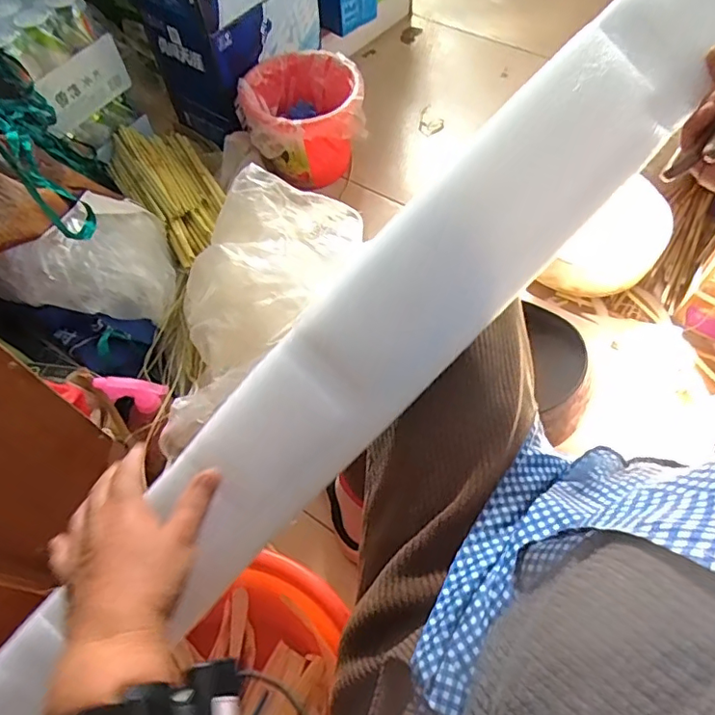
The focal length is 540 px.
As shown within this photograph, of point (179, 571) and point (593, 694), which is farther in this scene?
point (179, 571)

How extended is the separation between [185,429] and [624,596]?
1.993 ft

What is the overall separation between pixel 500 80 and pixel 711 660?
1413 mm

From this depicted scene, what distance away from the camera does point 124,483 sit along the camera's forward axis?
37.0 cm

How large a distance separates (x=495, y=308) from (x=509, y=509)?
0.137 meters

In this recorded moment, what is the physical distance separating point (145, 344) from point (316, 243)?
30.4 centimetres

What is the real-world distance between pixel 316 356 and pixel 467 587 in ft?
0.590

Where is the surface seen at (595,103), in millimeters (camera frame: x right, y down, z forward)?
(167, -178, 381)

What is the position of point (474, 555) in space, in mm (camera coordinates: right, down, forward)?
(74, 126, 346)

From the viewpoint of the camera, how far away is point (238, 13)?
3.271ft

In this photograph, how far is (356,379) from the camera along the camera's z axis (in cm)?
38.8

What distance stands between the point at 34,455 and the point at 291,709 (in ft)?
1.391

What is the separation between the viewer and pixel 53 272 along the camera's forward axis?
71.1 cm

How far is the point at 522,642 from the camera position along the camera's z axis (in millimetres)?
200

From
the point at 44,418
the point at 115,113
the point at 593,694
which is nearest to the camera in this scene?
the point at 593,694

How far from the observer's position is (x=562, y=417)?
69.6cm

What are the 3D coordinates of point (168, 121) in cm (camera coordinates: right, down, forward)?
(-46.5, -57.9, 133.5)

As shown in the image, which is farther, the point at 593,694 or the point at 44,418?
the point at 44,418

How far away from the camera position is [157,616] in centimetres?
30.5

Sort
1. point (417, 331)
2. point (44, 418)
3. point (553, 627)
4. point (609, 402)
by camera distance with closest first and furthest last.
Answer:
point (553, 627)
point (417, 331)
point (44, 418)
point (609, 402)

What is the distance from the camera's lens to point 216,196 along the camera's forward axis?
101.7 centimetres

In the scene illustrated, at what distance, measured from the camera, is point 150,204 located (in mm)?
988

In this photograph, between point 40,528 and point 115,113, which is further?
point 115,113
